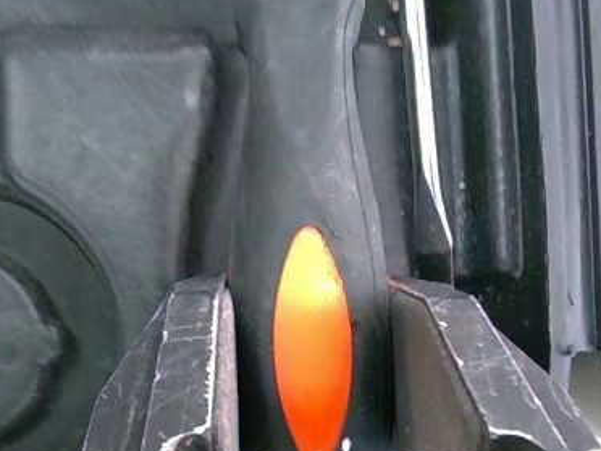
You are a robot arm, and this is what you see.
Going straight from the spot at x=204, y=403 to the screwdriver near x=311, y=215 covers 3.3 cm.
Weighing the screwdriver near x=311, y=215 against the spot at x=487, y=440 for camera distance, the nearer is the spot at x=487, y=440.
The camera's distance to the spot at x=204, y=403 comes out to 6.1 cm.
The distance of the spot at x=487, y=440 from the spot at x=320, y=434 is about 2.8 cm.
